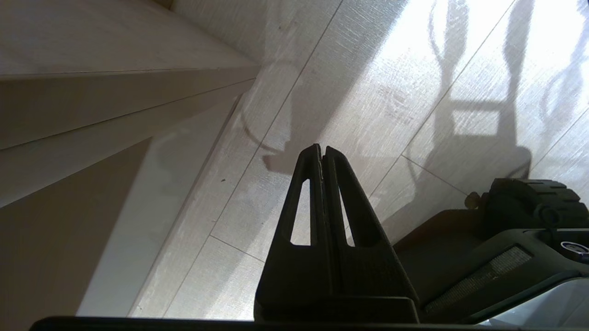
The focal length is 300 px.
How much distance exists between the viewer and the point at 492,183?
19.02 inches

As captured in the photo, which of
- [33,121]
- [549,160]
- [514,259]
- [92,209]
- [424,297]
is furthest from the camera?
[549,160]

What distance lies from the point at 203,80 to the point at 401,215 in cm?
42.6

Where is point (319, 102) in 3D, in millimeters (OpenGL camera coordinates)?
(35, 98, -443)

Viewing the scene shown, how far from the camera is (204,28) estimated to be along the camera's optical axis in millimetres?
409

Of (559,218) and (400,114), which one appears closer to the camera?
(559,218)

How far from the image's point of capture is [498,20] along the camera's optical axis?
40.0 centimetres

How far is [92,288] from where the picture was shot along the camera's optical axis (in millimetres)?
479

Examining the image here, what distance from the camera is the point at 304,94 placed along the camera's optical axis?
0.439 meters

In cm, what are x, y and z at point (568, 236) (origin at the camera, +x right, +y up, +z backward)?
(28.4, -7.1, -30.6)

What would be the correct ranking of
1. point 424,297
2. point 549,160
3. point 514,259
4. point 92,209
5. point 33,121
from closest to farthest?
point 33,121 → point 514,259 → point 424,297 → point 92,209 → point 549,160

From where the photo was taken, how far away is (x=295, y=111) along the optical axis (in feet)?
1.470

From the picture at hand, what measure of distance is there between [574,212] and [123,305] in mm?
667

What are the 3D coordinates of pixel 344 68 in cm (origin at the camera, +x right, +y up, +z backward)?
(7.0, 14.3, -42.5)

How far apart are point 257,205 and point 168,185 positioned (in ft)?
0.496

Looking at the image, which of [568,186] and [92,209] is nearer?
[92,209]

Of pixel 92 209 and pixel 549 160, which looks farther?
pixel 549 160

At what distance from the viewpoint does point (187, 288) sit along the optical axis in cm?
56.8

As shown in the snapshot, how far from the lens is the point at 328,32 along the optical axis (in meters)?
0.409

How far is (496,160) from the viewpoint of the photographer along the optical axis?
0.470 m

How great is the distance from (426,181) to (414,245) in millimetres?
116

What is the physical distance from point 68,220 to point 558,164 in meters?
0.759

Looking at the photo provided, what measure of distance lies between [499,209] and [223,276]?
0.474m
